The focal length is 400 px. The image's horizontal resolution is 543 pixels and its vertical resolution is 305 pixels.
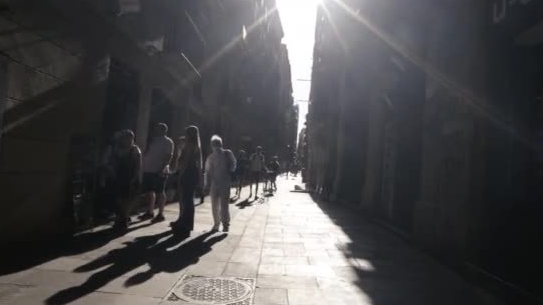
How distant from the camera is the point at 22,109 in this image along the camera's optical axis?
17.8 feet

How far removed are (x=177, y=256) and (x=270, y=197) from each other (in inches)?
451

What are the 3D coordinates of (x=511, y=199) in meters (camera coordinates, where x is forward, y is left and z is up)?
(5.37, -3.28, -0.64)

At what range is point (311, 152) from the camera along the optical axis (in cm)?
3624

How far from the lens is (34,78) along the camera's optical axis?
5.65m

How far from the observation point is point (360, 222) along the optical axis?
10133mm

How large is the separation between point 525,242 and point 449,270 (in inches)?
40.2

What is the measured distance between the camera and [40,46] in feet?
18.8

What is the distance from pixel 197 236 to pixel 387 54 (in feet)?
24.5

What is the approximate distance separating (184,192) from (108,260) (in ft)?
6.70

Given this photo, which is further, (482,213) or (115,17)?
(115,17)

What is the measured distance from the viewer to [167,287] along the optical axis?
4.07 metres

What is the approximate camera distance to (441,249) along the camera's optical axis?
6.10m

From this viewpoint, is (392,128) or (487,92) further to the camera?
(392,128)

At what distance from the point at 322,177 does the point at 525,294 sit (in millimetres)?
17439

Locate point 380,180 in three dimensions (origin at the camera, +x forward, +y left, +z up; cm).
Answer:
(1145, -315, -81)

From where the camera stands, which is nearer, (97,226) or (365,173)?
(97,226)

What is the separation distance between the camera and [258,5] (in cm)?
3126

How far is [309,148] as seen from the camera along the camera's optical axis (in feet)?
142

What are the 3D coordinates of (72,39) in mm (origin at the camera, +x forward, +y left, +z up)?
(6568, 3248, 1847)

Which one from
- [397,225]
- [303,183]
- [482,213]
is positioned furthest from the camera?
[303,183]

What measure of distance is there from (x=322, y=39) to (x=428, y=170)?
2498cm

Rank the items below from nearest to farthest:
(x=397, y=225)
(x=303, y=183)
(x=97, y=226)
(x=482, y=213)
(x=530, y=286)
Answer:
(x=530, y=286)
(x=482, y=213)
(x=97, y=226)
(x=397, y=225)
(x=303, y=183)
